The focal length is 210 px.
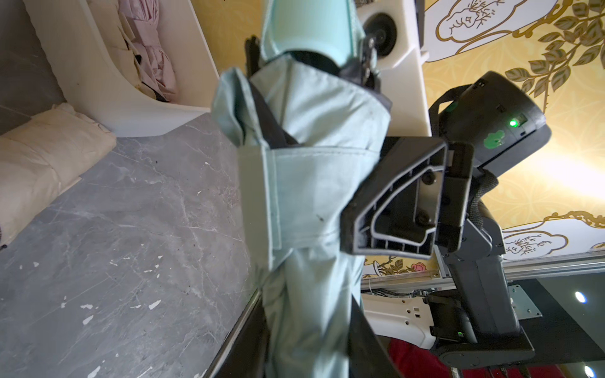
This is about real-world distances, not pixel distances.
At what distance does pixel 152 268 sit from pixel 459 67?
69.5 cm

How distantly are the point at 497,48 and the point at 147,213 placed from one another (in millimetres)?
727

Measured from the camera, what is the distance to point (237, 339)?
6.7cm

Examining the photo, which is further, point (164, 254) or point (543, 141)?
point (164, 254)

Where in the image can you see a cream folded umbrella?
[42,157]

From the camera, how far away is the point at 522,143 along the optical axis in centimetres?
17.3

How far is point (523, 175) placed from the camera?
0.507 metres

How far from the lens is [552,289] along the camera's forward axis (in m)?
0.557

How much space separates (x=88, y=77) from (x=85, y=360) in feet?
0.967

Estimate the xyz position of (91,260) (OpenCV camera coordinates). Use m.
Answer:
(-0.263, 0.089, 0.260)

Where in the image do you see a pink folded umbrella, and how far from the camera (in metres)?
[153, 49], 0.324 metres

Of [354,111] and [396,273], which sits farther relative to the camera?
[396,273]

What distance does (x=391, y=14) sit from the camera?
0.117 metres

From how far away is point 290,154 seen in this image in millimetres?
61

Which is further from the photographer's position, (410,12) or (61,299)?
(61,299)

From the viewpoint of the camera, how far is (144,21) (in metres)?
0.313

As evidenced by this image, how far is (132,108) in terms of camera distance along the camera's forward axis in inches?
9.88

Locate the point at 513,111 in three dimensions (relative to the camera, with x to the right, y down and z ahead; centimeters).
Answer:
(15.8, -5.0, 15.9)

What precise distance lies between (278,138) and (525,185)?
71.2 cm
